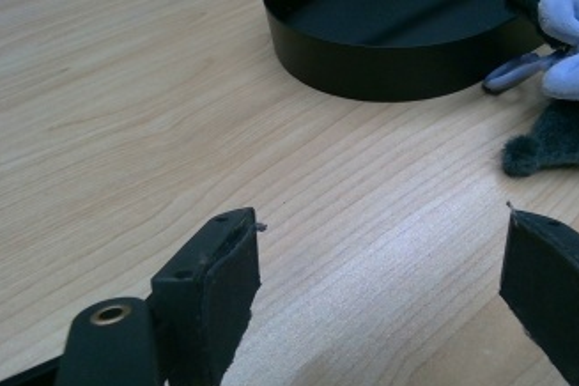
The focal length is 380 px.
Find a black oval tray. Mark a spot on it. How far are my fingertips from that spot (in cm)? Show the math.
Where the fingertips would meet: pixel (378, 234), depth ≈ 11.2 cm
Black oval tray: pixel (378, 50), depth ≈ 18.1 cm
Ahead = object depth − fingertip depth = 18.1 − 11.2 = 6.9 cm
Right of the fingertips ≈ 0.6 cm
Down from the fingertips ≈ -8.3 cm
Total distance = √(ahead² + right² + down²) = √(6.9² + 0.6² + (-8.3)²) = 10.8 cm
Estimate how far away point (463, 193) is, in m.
0.161
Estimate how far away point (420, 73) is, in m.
0.189
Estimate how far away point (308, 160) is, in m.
0.179
